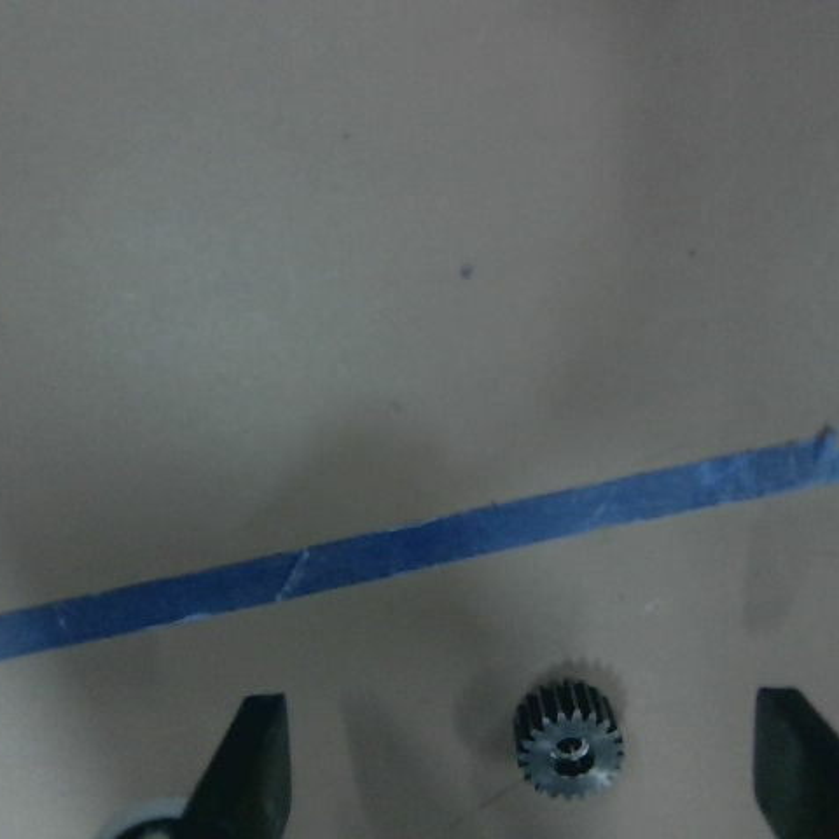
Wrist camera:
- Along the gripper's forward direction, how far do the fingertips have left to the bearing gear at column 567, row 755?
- 0.007 m
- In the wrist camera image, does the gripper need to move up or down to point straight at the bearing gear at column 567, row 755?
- Down
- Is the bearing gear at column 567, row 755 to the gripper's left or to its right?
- Right
